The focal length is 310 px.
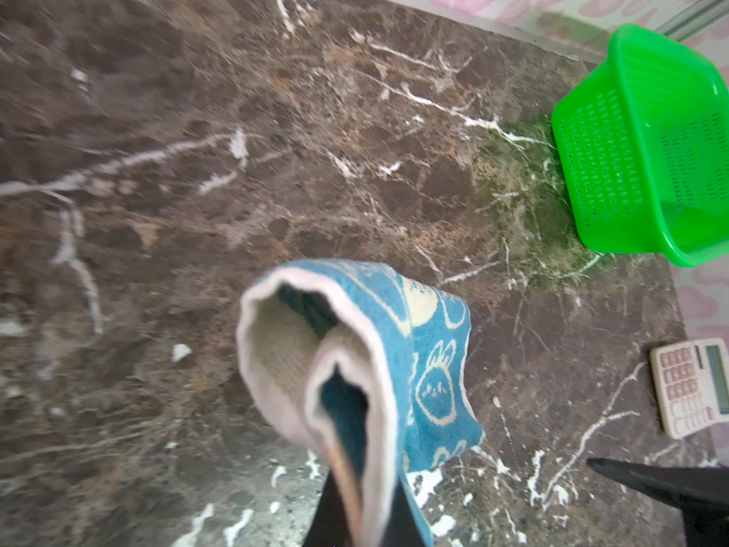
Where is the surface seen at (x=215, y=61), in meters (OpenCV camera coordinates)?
(-0.113, -0.150, 0.229)

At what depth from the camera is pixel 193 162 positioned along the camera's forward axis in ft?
0.696

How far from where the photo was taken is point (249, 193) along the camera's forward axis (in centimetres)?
22.7

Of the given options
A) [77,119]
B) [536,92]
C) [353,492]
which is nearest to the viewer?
[353,492]

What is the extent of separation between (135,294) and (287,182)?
4.93 inches

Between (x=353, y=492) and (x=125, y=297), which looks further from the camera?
(x=125, y=297)

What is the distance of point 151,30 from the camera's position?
8.33 inches

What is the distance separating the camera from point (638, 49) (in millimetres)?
373

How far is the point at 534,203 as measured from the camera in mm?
385

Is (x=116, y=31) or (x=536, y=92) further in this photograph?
(x=536, y=92)

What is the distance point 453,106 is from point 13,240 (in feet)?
1.231

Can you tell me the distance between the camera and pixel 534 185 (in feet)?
1.279

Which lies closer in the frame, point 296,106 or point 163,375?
point 163,375

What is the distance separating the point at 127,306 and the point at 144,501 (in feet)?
0.348

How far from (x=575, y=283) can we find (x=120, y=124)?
48.9 centimetres

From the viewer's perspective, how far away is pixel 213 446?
195mm

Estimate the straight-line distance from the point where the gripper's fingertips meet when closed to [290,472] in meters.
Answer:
0.151

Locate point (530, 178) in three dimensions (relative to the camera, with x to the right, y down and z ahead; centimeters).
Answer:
(20.9, -11.1, 38.8)

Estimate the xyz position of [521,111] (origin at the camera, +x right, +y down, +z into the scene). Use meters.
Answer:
(0.205, -0.198, 0.401)

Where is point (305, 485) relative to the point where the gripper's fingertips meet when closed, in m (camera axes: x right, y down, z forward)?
(-0.040, 0.089, 0.122)

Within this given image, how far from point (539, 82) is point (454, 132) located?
0.660 ft

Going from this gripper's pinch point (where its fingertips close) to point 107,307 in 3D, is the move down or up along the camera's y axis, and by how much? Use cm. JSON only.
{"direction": "up", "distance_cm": 3.1}

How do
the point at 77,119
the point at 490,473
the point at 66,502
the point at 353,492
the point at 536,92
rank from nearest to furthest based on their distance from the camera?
the point at 353,492 < the point at 66,502 < the point at 77,119 < the point at 490,473 < the point at 536,92

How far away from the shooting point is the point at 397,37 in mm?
318

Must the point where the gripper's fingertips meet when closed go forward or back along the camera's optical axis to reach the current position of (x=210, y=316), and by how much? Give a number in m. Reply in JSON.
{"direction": "forward", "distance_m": 0.110}

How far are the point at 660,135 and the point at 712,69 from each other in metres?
0.101

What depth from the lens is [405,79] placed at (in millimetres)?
315
